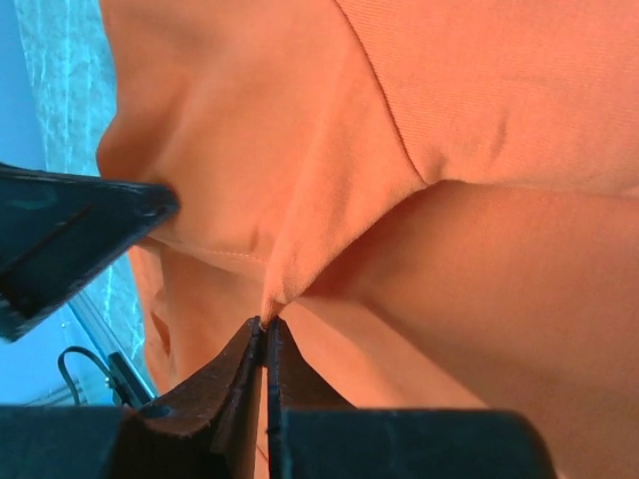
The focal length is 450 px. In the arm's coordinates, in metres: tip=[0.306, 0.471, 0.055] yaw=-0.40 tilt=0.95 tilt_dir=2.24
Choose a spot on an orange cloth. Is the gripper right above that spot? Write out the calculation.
Orange cloth: at (304, 125)
Going straight down, the gripper lands at: (330, 299)
Gap right in the image ≈ -0.001 m
Gap up in the image ≈ 0.062 m
Image right, in the arm's axes = (cos(yaw), sin(yaw)) = (cos(-0.40), sin(-0.40)) = (0.921, -0.389)
Image up, in the arm's axes = (-sin(yaw), cos(yaw)) = (0.389, 0.921)
Move = gap right × image right + gap up × image up = -0.001 × (0.921, -0.389) + 0.062 × (0.389, 0.921) = (0.023, 0.057) m
Target = tip + move = (0.306, 0.471) + (0.023, 0.057) = (0.329, 0.528) m
Distance to move = √(0.023² + 0.057²) = 0.061 m
Lined up (within 0.02 m)? 0.061 ≥ 0.02, so no
